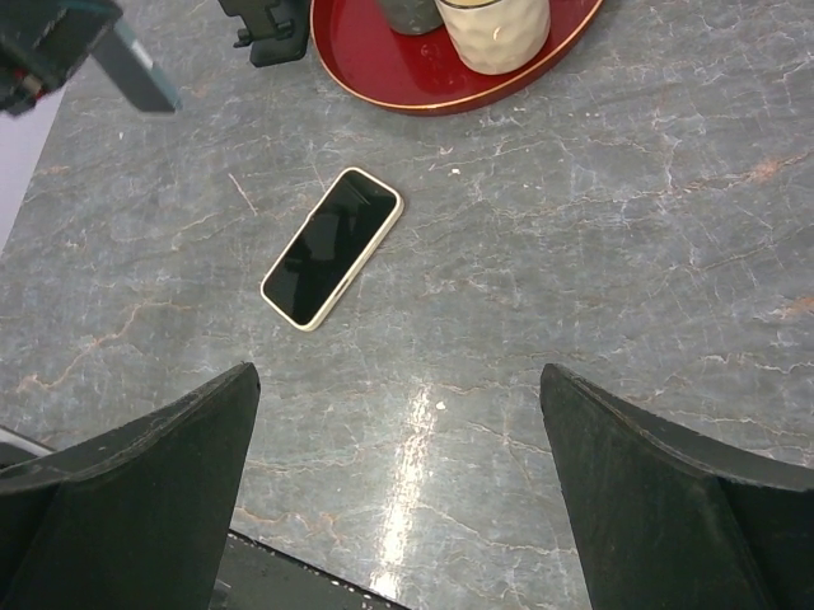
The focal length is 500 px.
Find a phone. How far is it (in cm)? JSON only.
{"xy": [332, 248], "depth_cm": 45.1}
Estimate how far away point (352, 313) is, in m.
0.44
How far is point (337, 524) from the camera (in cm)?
39.9
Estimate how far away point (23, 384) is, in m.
0.57
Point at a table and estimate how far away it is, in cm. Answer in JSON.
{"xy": [572, 229], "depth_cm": 38.9}
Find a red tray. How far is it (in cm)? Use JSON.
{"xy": [369, 64], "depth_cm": 49.7}
